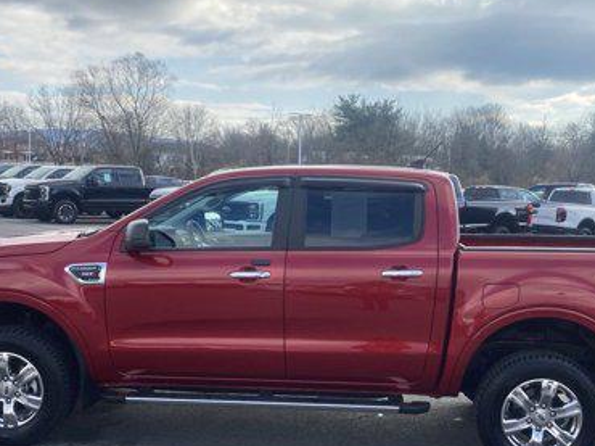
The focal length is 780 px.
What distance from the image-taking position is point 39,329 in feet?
17.5

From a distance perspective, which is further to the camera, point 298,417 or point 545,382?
point 298,417

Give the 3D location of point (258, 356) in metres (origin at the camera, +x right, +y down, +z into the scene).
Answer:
(-0.25, 0.86, 4.99)

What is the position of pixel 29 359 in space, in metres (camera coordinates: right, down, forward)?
(-1.78, 0.91, 5.20)

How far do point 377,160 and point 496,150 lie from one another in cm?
1380

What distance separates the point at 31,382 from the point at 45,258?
0.84 metres

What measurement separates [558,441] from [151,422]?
9.75 ft

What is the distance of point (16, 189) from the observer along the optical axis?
2650cm

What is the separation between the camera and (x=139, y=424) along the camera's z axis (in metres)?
5.84

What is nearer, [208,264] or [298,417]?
[208,264]

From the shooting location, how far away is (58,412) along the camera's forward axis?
521 centimetres

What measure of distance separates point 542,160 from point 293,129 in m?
20.2

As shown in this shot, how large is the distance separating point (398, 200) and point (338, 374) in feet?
3.93

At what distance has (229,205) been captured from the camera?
208 inches

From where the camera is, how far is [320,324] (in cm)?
494

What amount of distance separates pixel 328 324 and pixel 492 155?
60.4 metres

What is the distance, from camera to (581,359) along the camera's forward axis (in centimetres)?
520

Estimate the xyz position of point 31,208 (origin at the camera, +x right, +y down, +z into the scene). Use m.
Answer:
(-8.57, -0.44, 25.58)

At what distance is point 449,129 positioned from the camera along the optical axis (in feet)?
222

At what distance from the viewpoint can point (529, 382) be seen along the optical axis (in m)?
4.80

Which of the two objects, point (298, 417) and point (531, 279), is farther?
point (298, 417)
